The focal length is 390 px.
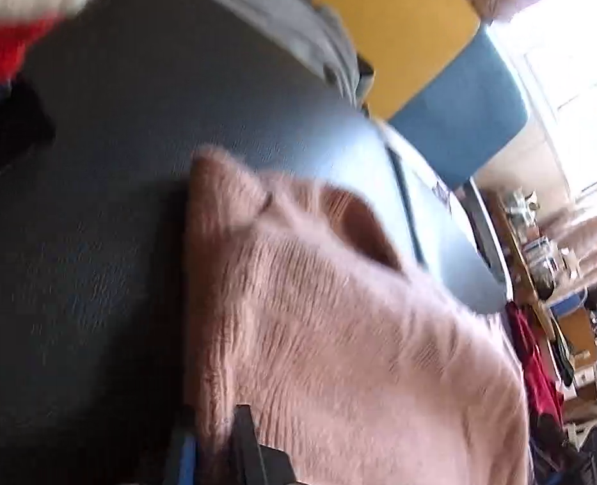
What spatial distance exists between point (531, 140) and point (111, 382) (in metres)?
1.794

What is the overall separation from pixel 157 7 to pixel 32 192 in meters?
0.240

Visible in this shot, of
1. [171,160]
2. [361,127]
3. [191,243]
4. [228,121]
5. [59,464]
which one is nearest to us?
[59,464]

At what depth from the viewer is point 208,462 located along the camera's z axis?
0.095m

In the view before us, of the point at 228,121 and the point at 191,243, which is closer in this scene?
the point at 191,243

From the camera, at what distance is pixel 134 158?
7.00 inches

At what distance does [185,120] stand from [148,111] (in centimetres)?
2.5

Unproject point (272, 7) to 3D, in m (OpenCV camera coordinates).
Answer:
(-0.023, -0.448, 0.653)

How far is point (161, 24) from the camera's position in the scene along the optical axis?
0.269 meters

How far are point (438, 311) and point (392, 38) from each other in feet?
2.937

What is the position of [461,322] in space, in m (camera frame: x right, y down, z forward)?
(0.119, 0.052, 0.261)

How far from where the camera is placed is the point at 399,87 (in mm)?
1002

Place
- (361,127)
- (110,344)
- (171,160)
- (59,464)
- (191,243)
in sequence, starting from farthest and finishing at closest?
(361,127), (171,160), (191,243), (110,344), (59,464)

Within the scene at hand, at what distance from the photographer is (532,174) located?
1.552m

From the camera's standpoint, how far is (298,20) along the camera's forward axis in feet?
2.258

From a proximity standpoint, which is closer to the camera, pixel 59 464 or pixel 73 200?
pixel 59 464

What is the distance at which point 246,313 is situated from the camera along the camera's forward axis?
14.8 cm

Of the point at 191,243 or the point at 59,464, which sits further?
the point at 191,243

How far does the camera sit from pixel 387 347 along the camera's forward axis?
0.201 metres

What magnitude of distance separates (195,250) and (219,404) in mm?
71

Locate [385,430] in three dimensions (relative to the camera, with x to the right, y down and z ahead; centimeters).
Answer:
(4.8, 9.1, 17.9)

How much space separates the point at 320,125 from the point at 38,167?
27.8 centimetres

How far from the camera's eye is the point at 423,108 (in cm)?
104.9
